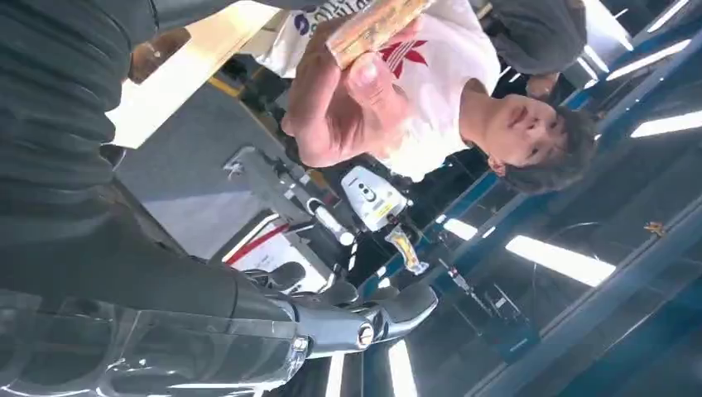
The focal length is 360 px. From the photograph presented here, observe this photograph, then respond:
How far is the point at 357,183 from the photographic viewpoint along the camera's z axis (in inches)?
83.61

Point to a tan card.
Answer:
[374, 23]

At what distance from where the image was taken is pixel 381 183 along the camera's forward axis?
7.015 ft
